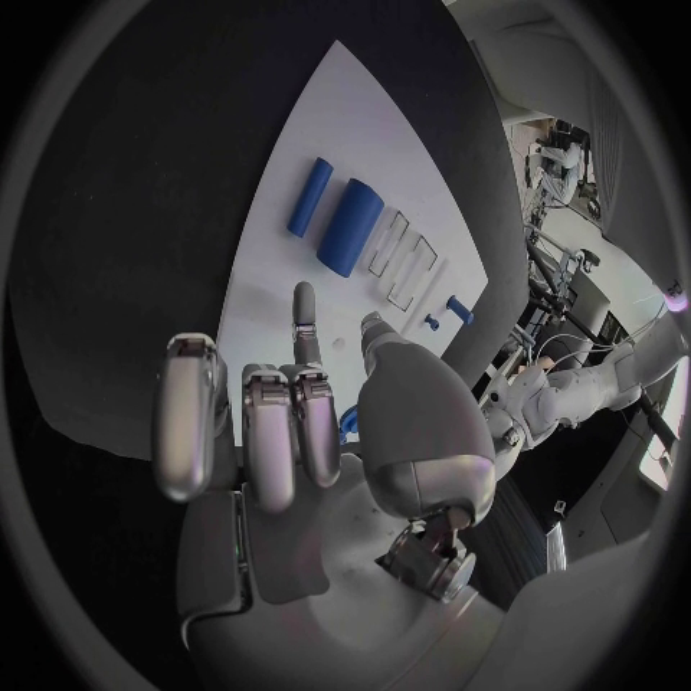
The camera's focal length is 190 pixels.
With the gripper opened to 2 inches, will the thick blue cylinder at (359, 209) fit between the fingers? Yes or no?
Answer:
Yes.
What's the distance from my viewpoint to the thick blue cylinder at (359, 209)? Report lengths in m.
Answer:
Roughly 0.132 metres.
